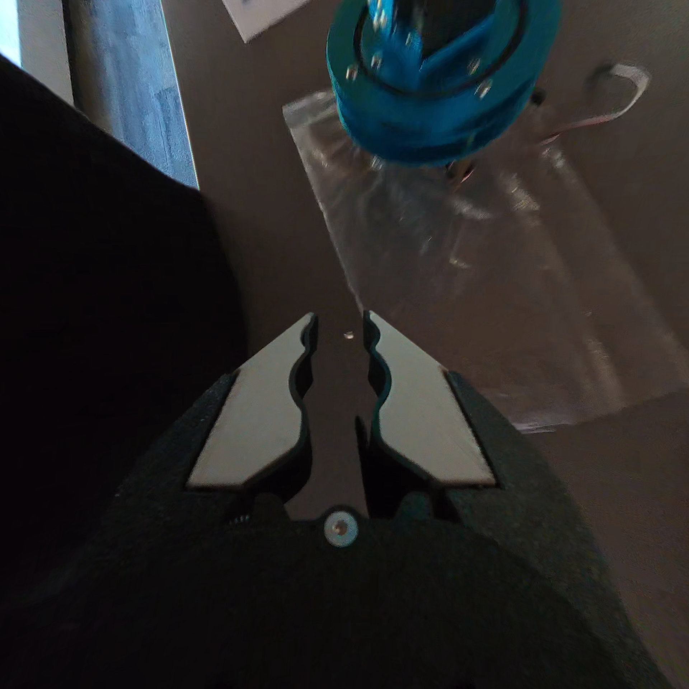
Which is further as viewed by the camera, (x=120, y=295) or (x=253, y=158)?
(x=253, y=158)

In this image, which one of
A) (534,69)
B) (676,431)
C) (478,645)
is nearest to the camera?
(478,645)

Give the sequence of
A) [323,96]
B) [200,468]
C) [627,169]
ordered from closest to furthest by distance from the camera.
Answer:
[200,468] → [627,169] → [323,96]

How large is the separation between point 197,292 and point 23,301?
98 mm

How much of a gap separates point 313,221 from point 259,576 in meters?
0.23

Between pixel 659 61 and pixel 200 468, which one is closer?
pixel 200 468

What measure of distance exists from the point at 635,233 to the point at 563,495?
0.22 metres

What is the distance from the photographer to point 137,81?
1791mm

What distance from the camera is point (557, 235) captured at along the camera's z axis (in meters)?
0.20

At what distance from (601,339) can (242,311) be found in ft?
0.83

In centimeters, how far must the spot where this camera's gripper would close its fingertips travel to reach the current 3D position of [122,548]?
11.9

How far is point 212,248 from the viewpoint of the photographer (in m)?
0.24

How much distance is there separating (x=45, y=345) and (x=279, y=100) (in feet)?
0.89

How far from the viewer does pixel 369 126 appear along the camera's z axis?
165mm

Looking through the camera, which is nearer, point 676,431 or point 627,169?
point 676,431

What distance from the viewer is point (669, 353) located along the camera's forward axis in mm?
177

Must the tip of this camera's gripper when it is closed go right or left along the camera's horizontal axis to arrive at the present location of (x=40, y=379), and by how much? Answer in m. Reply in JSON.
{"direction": "left", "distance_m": 0.113}

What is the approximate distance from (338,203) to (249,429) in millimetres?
209

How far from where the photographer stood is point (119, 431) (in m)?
0.14

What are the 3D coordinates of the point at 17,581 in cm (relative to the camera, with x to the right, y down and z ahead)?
(-12.9, 9.4, 11.4)

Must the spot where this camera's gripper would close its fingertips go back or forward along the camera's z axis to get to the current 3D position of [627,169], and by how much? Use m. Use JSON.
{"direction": "forward", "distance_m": 0.045}

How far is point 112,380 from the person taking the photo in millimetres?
135

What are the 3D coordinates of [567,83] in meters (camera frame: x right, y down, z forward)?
(0.164, -0.192, 0.213)

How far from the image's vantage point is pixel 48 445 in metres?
0.11

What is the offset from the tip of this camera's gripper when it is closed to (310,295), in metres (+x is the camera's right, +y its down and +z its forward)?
(-0.026, -0.024, 0.075)

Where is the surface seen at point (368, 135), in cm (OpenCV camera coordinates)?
(1.4, -12.4, 17.1)

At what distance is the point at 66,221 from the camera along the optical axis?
5.10 inches
